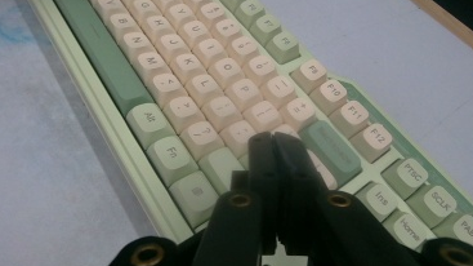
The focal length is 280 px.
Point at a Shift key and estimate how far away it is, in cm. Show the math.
Position in the image: (335, 154)
Edges: (311, 125), (353, 176)
Span in the image = √((353 − 311)² + (176 − 125)²) = 66 px
Actual span ≈ 3.5 cm
Distance from the camera = focal length × actual span / span in the image = 280 × 3.5 / 66 = 14.8 cm
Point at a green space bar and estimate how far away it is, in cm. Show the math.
Position in the image: (128, 91)
Edges: (88, 55), (113, 40)
Span in the image = √((113 − 88)² + (55 − 40)²) = 29 px
Actual span ≈ 1.7 cm
Distance from the camera = focal length × actual span / span in the image = 280 × 1.7 / 29 = 16.4 cm
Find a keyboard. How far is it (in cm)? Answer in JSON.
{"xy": [196, 75], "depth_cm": 16.5}
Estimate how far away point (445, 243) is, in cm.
6.1
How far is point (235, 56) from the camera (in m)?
0.178
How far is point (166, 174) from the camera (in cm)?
13.2
